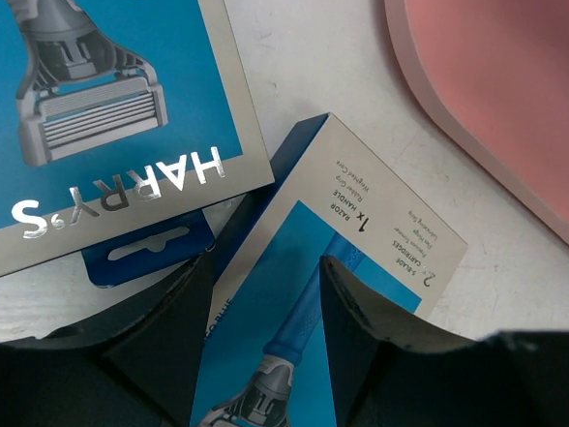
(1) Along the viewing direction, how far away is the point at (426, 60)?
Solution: 195 mm
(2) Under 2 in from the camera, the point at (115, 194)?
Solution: no
